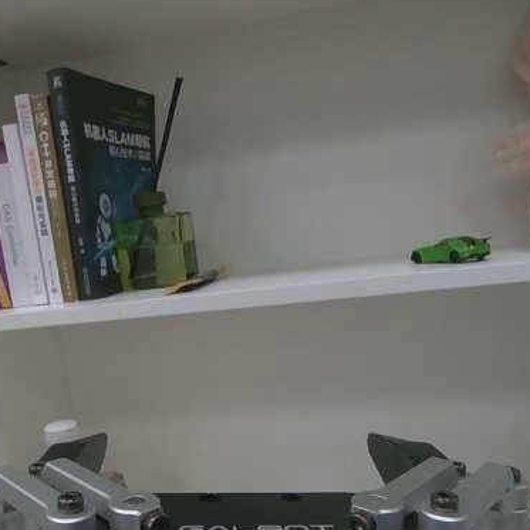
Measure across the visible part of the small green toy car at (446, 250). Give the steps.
Real size ≈ 7.8 cm
Edge pixels: (410, 256), (489, 245)
Size in pixels = √((489 - 410)² + (256 - 245)²) = 80 px
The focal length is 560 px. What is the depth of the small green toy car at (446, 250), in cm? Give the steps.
Distance = focal length · real size / size in pixels = 560 · 7.8 / 80 = 54.6 cm
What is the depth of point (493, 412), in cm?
75.2
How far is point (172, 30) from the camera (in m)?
0.724
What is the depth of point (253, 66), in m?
0.742
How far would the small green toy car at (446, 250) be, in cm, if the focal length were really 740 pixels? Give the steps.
Distance = focal length · real size / size in pixels = 740 · 7.8 / 80 = 72.2 cm
